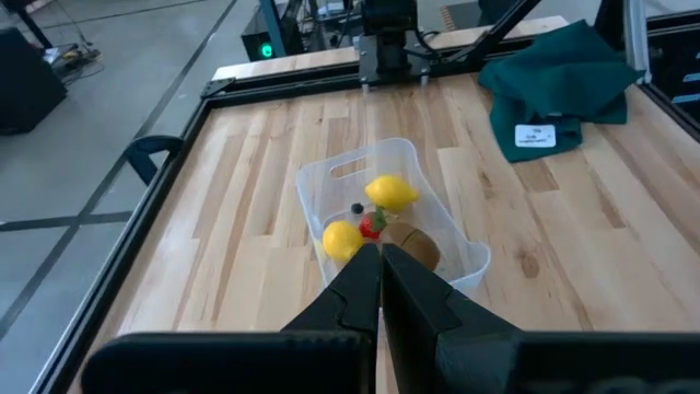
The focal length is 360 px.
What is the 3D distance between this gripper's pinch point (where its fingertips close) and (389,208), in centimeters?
29.7

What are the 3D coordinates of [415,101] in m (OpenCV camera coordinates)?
(0.104, -0.167, 0.595)

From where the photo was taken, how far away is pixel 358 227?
42.6 cm

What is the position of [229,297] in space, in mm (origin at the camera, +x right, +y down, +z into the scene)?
(-136, 106, 387)

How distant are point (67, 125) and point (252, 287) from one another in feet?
9.874

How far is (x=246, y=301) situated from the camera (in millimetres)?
381

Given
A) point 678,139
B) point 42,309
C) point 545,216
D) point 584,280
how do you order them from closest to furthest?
point 584,280 < point 545,216 < point 678,139 < point 42,309

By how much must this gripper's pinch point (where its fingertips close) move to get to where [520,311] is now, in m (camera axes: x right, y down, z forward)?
(0.146, 0.084, 0.219)

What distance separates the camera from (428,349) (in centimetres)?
6.4

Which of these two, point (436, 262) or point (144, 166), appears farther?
point (144, 166)

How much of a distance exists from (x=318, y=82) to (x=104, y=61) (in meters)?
3.702

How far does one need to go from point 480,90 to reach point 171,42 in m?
3.695

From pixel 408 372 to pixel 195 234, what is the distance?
1.450 ft

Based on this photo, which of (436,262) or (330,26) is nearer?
(436,262)

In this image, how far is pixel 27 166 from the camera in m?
2.257

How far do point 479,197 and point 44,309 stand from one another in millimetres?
1830

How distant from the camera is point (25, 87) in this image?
2.573 metres

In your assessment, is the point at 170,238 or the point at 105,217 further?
the point at 105,217

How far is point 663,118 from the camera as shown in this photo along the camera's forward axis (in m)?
0.470

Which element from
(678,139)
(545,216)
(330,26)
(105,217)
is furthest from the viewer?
(330,26)

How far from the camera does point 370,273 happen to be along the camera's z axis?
83mm

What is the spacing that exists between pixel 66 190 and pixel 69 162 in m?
0.315

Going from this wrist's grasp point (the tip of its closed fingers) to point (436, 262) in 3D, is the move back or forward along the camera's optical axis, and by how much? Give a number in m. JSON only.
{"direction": "forward", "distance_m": 0.235}

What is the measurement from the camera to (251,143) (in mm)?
583

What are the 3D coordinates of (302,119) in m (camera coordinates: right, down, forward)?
(-0.087, -0.138, 0.609)

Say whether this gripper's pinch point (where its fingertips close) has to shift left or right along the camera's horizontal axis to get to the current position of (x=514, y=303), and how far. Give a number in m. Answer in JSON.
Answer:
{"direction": "right", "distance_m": 0.143}

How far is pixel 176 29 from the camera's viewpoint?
11.985 ft
